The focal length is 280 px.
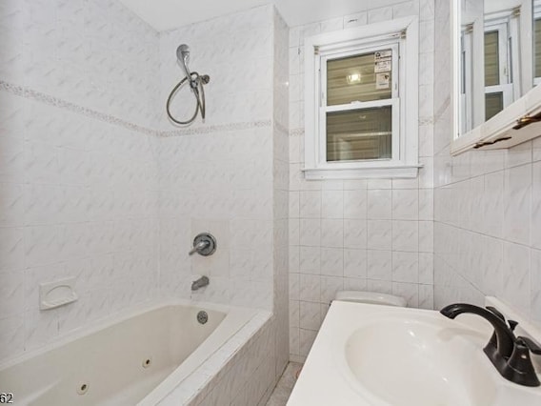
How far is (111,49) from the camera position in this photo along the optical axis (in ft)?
5.77

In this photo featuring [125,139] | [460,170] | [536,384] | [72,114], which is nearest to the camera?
[536,384]

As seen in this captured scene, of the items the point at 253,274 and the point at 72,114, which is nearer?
the point at 72,114

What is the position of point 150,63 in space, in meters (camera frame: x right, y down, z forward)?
(-0.88, -1.02, 2.07)

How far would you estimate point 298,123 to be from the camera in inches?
84.7

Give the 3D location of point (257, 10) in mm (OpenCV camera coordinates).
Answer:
(-87, -1301, 1911)

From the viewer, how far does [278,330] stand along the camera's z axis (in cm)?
196

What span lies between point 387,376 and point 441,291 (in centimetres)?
102

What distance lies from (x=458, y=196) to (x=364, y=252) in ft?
2.75

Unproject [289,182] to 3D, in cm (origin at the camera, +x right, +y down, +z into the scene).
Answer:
(14, -16, 217)

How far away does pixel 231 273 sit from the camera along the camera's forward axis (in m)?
1.97

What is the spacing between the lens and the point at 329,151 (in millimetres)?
2116

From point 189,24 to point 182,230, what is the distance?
151 centimetres

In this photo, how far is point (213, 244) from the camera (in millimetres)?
1993

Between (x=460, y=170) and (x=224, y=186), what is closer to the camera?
(x=460, y=170)

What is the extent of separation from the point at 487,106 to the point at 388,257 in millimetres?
1393

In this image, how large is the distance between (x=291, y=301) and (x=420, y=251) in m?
0.97

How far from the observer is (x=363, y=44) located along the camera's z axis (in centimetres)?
201

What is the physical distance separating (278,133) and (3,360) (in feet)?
6.09

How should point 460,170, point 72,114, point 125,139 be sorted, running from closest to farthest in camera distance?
1. point 460,170
2. point 72,114
3. point 125,139

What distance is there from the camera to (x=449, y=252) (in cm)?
142

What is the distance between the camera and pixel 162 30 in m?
2.14

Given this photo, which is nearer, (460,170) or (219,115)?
(460,170)
